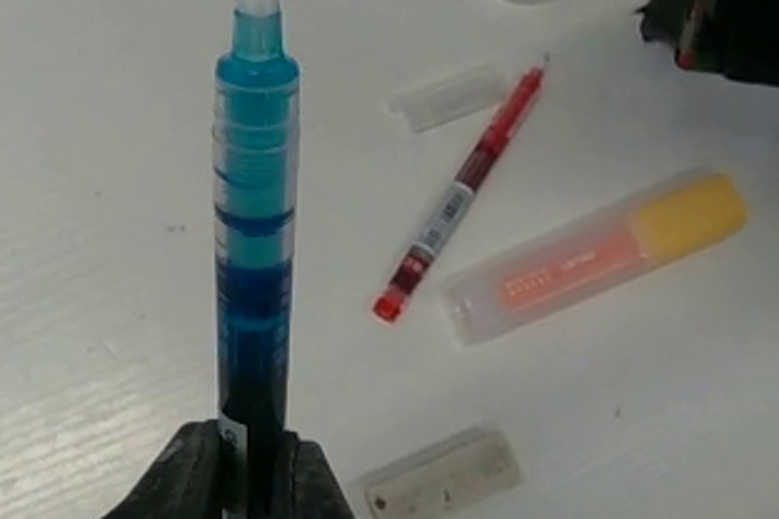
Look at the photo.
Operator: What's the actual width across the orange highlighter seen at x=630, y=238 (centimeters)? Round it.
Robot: Approximately 3 centimeters.
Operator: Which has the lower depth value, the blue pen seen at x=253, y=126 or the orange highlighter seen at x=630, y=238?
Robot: Should be the blue pen.
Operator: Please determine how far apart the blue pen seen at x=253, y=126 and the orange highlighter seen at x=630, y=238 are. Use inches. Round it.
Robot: roughly 11 inches
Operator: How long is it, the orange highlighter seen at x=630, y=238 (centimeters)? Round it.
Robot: around 12 centimeters
